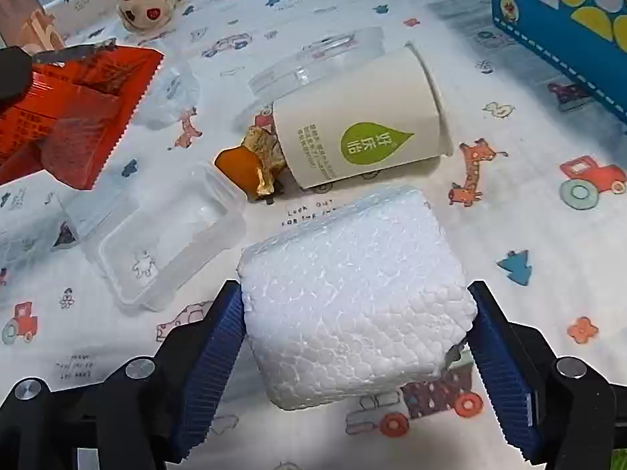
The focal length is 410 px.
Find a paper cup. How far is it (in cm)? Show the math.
Position in the image: (360, 131)
Edge pixels: (284, 154), (435, 95)
Size in the image = √((435 − 284)² + (154 − 95)²) = 162 px
Actual size ≈ 7.9 cm
Distance from the camera = focal length × actual size / size in the image = 410 × 7.9 / 162 = 20.0 cm
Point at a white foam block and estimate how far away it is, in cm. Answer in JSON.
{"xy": [353, 298], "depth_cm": 10.5}
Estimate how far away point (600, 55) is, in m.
0.21
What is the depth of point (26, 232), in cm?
26.6
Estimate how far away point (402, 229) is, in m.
0.12
